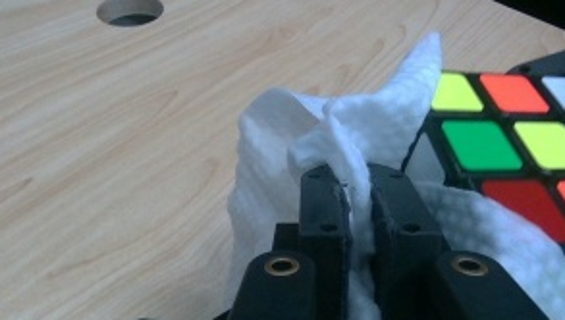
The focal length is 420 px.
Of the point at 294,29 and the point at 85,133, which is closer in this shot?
the point at 85,133

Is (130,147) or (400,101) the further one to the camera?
(130,147)

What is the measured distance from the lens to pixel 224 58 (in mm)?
304

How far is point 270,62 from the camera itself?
30.4cm

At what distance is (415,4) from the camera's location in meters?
0.371

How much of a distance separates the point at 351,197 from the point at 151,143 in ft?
0.581

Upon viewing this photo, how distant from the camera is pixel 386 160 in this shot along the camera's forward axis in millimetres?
115

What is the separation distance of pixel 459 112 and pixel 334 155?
0.051 meters

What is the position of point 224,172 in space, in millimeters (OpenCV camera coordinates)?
(-31, 7, 233)

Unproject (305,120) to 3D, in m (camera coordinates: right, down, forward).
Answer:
(0.007, -0.011, 0.114)

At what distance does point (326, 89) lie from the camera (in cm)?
28.5

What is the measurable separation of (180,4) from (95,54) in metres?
0.087

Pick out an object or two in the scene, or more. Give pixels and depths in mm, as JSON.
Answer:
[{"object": "white wipe", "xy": [328, 139], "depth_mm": 101}]

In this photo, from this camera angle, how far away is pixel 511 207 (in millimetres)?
113

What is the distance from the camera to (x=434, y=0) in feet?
1.241

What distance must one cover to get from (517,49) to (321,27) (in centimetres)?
16.1

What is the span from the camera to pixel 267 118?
129mm
